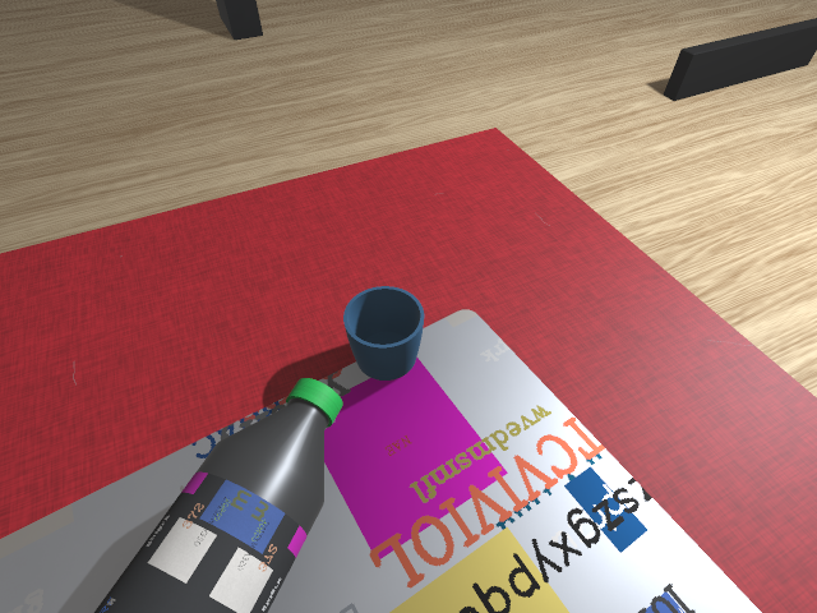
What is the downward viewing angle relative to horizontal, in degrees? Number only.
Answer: 49
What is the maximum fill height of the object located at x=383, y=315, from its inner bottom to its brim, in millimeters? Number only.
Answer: 41
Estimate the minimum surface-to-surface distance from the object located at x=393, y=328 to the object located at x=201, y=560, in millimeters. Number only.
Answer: 35
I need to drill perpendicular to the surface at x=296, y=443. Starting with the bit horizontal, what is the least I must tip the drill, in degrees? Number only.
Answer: 49
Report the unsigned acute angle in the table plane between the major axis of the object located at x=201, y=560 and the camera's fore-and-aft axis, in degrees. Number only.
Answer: 23
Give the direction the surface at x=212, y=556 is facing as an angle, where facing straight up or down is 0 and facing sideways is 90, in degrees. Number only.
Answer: 19
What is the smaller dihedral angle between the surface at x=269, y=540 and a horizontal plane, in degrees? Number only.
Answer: 52
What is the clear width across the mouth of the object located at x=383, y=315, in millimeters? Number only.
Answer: 47
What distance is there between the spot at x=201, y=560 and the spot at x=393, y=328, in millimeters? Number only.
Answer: 191
